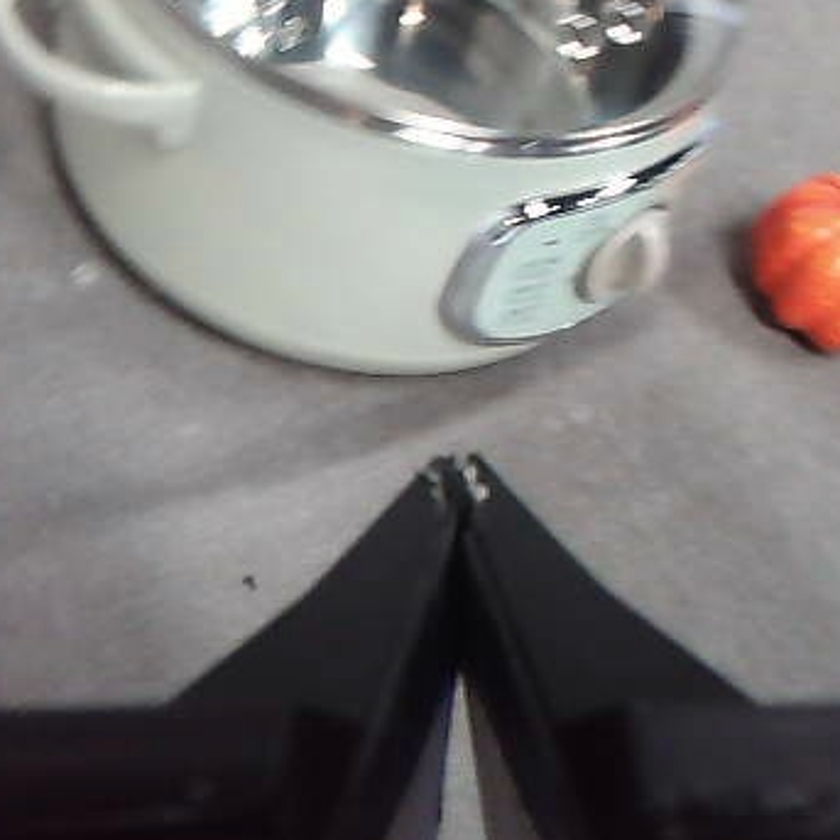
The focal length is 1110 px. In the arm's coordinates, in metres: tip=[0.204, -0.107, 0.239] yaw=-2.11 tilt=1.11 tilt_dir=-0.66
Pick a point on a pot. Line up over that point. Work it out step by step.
Pot: at (397, 15)
Spot straight below the gripper: below the image
Gap right in the image: about 0.018 m
Gap up in the image: about 0.356 m
Image right, in the arm's axes = (cos(yaw), sin(yaw)) = (cos(-2.11), sin(-2.11)) = (-0.513, -0.858)
Image up, in the arm's axes = (-sin(yaw), cos(yaw)) = (0.858, -0.513)
Move = gap right * image right + gap up * image up = 0.018 * (-0.513, -0.858) + 0.356 * (0.858, -0.513) = (0.296, -0.198) m
Goal = tip + move = (0.204, -0.107) + (0.296, -0.198) = (0.500, -0.305) m
Distance to move = sqrt(0.296^2 + (-0.198)^2) = 0.356 m
Lined up to begin with (within 0.02 m)? 0.356 >= 0.02, so no
